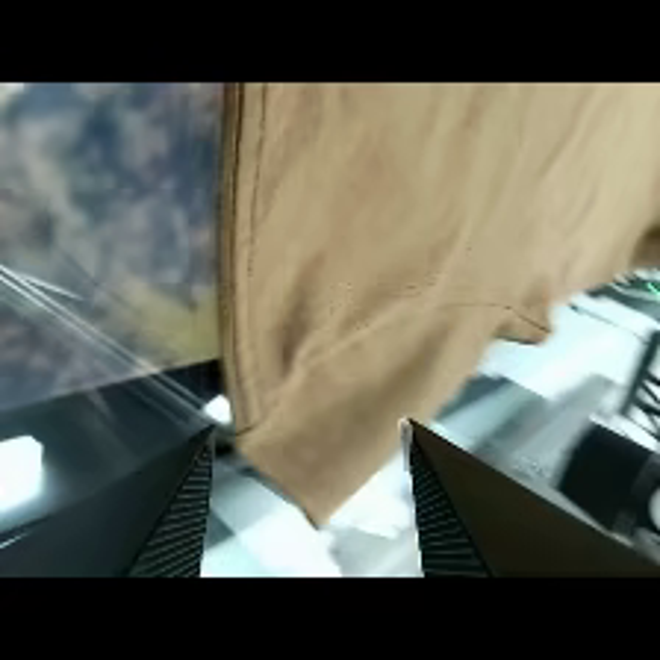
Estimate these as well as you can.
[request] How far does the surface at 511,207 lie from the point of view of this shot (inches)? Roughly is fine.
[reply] ~14 in
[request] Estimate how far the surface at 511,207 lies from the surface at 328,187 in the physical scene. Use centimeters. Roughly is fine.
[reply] ~16 cm
